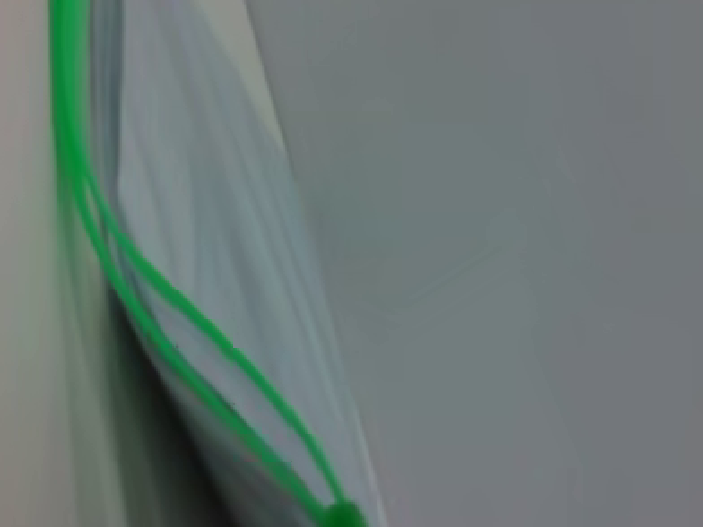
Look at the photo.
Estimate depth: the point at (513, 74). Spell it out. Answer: forty-six centimetres
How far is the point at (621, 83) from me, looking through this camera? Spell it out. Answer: forty-five centimetres
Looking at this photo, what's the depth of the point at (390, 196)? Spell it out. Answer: forty-six centimetres
